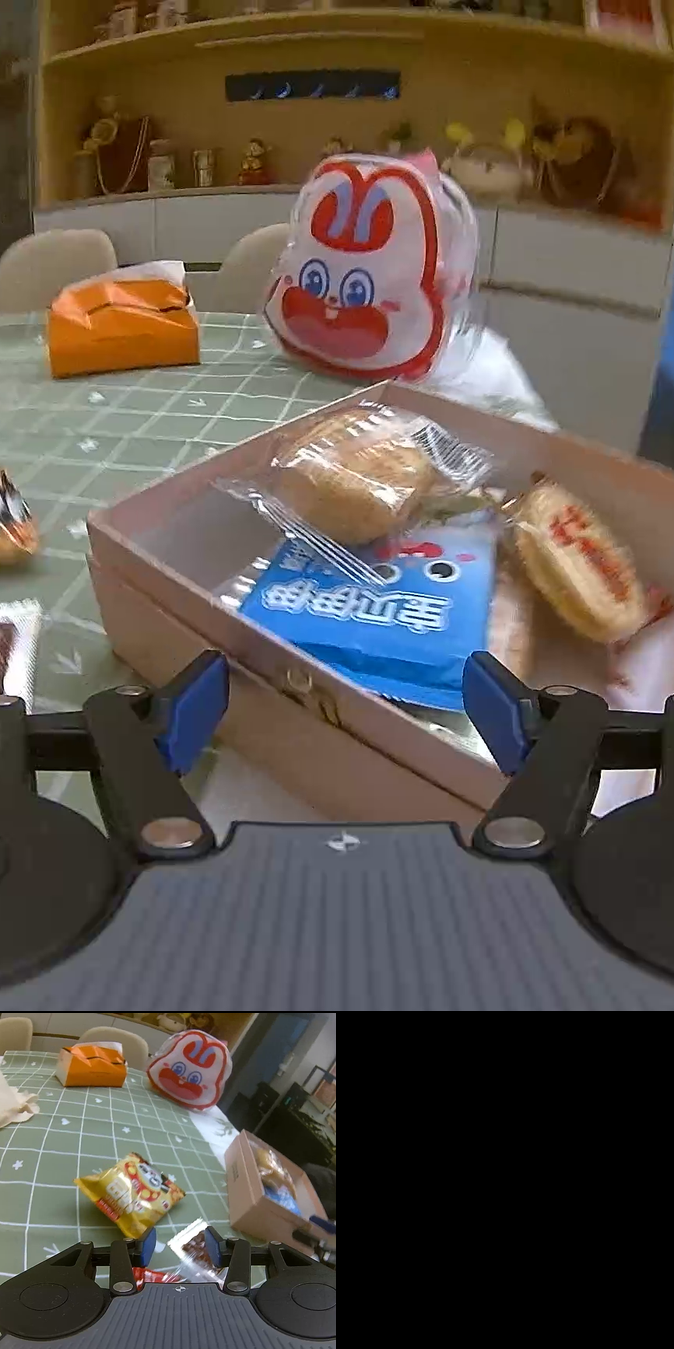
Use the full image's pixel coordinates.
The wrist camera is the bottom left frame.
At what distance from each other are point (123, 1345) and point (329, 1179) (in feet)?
2.51

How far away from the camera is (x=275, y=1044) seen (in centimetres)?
192.3

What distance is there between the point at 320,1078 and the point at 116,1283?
9.174 ft

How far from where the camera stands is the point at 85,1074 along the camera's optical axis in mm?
323

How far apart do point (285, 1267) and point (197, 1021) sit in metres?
1.62

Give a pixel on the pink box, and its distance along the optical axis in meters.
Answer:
[243, 1189], 0.248 meters

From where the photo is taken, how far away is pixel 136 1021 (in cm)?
86.3

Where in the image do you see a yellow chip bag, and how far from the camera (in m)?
(130, 1194), 0.173 m

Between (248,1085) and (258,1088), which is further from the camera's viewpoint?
(248,1085)

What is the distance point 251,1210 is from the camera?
217 mm

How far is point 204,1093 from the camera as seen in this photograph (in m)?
0.46

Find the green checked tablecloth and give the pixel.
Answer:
(50, 1168)

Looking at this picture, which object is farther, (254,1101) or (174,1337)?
(254,1101)

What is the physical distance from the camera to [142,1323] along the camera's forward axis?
0.04 m

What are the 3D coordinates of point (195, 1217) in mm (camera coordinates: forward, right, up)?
(229, 33, -43)

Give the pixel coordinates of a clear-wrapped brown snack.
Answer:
(194, 1246)

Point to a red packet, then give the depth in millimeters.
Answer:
(153, 1277), 146 millimeters

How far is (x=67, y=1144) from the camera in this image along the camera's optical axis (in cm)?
22.2

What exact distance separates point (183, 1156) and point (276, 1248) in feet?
0.81

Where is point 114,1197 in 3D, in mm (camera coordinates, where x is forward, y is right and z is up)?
(163, -47, -14)

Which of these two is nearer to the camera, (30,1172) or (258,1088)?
(30,1172)

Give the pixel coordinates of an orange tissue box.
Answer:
[94,1067]

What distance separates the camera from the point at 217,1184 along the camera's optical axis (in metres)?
0.30
